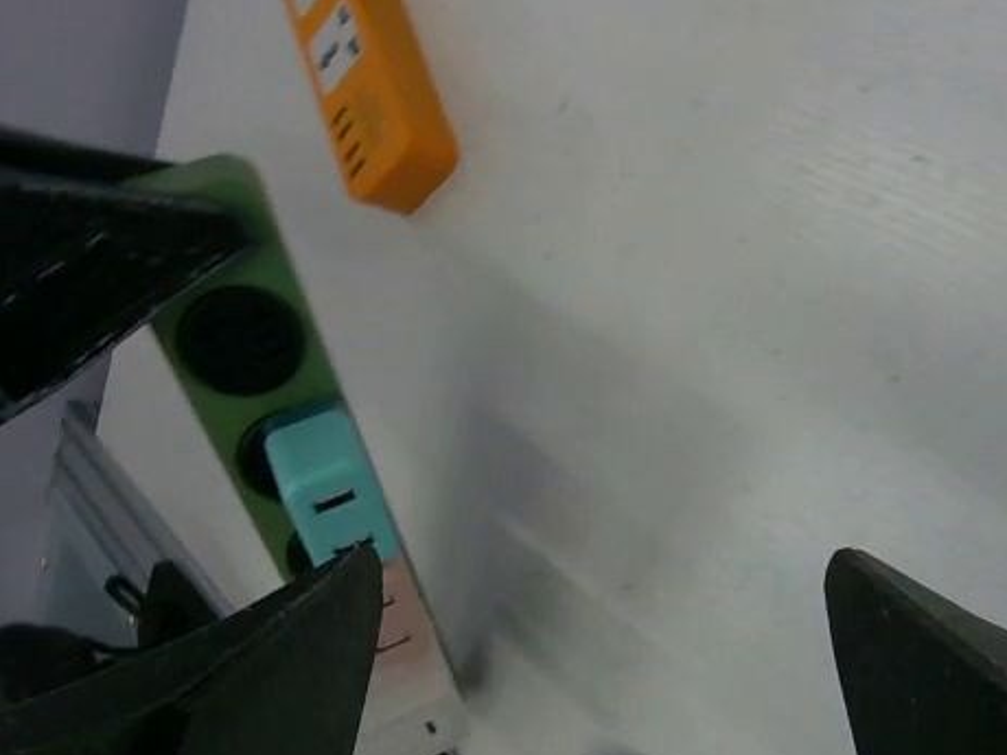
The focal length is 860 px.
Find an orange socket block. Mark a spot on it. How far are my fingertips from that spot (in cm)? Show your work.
Where the fingertips would meet: at (602, 570), depth ≈ 14.9 cm
Orange socket block: at (386, 123), depth ≈ 39.0 cm
Ahead = object depth − fingertip depth = 39.0 − 14.9 = 24.1 cm
Right of the fingertips ≈ -10.1 cm
Down from the fingertips ≈ -17.4 cm
Straight-line distance = √(ahead² + right² + down²) = √(24.1² + (-10.1)² + (-17.4)²) = 31.4 cm
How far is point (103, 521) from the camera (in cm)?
64.6
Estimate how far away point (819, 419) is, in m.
0.30
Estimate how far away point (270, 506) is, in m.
0.28
